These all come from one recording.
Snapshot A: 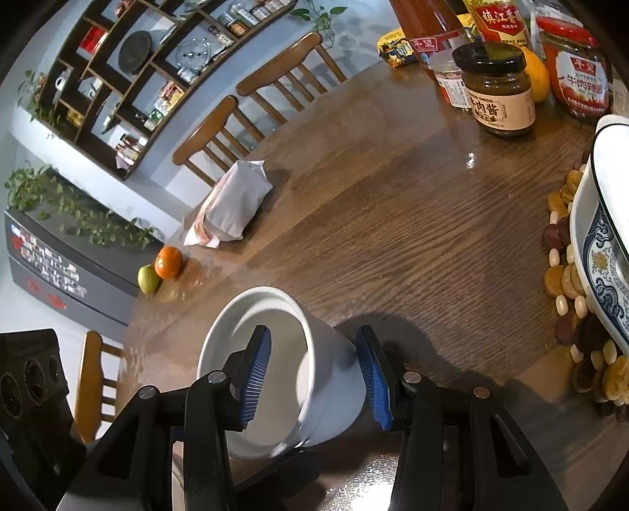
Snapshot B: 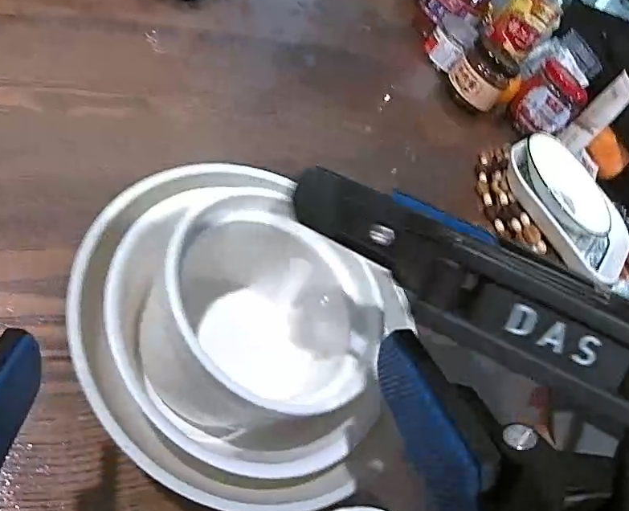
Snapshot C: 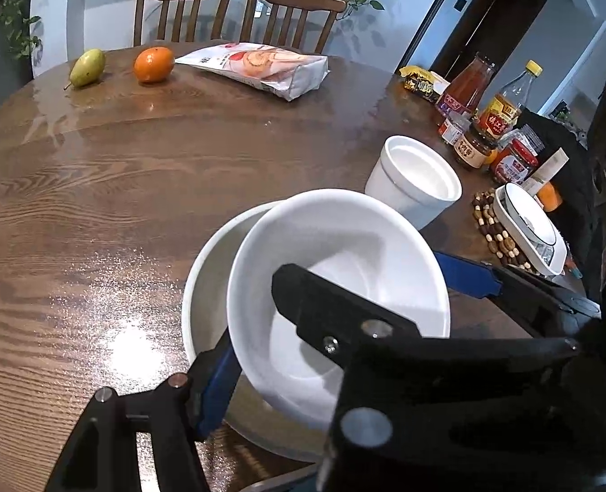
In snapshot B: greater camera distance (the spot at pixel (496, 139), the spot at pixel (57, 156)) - the spot at pixel (496, 139)
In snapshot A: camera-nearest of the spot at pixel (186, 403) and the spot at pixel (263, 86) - the spot at pixel (186, 403)
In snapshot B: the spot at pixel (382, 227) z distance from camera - 0.129m
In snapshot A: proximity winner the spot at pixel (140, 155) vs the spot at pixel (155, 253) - the spot at pixel (140, 155)
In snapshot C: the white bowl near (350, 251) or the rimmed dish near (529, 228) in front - the white bowl
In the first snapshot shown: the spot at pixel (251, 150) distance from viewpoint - 1.156m
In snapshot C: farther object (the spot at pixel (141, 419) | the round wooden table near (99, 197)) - the round wooden table near (99, 197)
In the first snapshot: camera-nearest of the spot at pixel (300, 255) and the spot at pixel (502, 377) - the spot at pixel (502, 377)
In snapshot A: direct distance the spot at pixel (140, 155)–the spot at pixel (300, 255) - 1.321m
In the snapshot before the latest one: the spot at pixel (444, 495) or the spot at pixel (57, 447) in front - the spot at pixel (444, 495)
